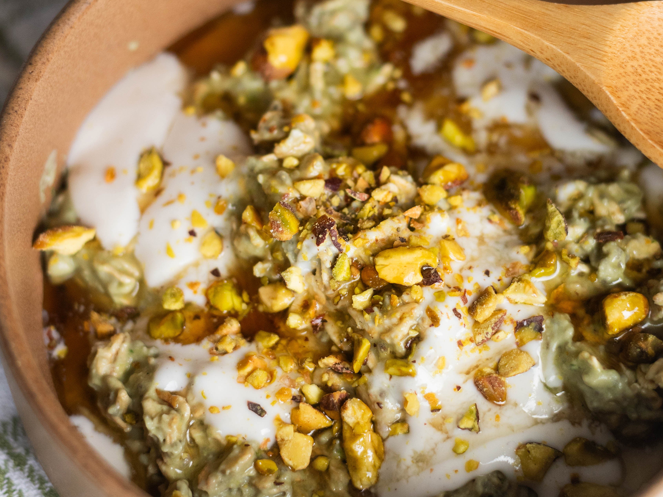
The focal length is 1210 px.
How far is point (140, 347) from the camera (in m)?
0.202
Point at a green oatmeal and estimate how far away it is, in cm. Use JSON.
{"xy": [377, 288], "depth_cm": 20.0}
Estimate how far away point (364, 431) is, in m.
0.196
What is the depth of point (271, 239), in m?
0.203
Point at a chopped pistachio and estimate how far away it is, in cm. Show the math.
Pixel: (360, 444)
Edge pixels: (353, 398), (368, 488)
Span in pixels = sqrt((368 - 353)**2 + (488 - 398)**2) = 91 px
True span ~ 1.5 cm
Distance = focal length * true span / span in pixels = 1210 * 1.5 / 91 = 19.9 cm
